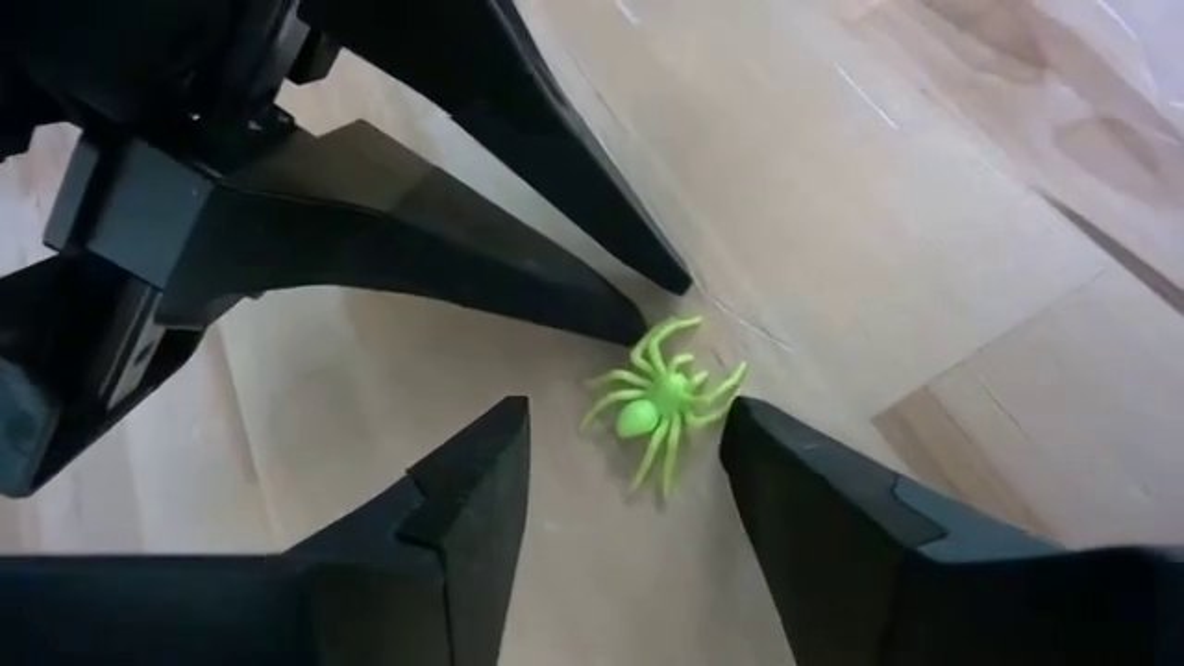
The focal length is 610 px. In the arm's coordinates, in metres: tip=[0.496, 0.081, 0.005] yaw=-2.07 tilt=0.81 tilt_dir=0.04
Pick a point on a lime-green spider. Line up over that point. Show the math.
Lime-green spider: at (657, 407)
Where the gripper would land: (653, 435)
Gap right in the image ≈ 0.001 m
Gap up in the image ≈ 0.005 m
Image right, in the arm's axes = (cos(yaw), sin(yaw)) = (cos(-2.07), sin(-2.07)) = (-0.479, -0.878)
Image up, in the arm's axes = (-sin(yaw), cos(yaw)) = (0.878, -0.479)
Move = gap right · image right + gap up · image up = 0.001 · (-0.479, -0.878) + 0.005 · (0.878, -0.479) = (0.004, -0.003) m
New position = tip + move = (0.496, 0.081) + (0.004, -0.003) = (0.500, 0.078) m
Distance to move = √(0.004² + (-0.003)²) = 0.005 m
Lined up before moving (within 0.02 m)? 0.005 < 0.02, so yes
